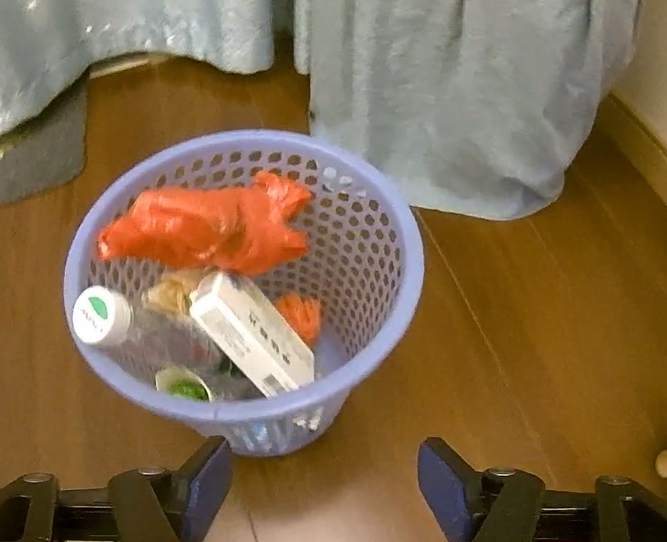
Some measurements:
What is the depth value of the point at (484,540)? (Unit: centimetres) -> 6.6cm.
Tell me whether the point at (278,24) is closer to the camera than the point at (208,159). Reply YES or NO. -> NO.
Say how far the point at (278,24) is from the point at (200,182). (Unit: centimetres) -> 56.9cm.
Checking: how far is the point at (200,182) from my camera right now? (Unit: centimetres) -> 40.4cm.
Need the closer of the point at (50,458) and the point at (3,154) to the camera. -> The point at (50,458).
